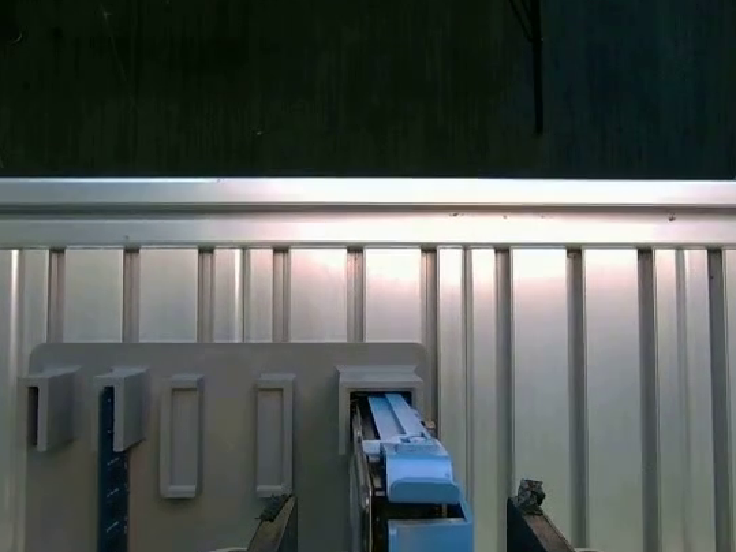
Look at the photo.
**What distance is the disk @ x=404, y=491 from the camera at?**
About 12.7cm

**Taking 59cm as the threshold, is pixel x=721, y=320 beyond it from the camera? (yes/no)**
No

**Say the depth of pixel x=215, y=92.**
About 111.3cm

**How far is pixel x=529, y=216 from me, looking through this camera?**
About 29.4cm

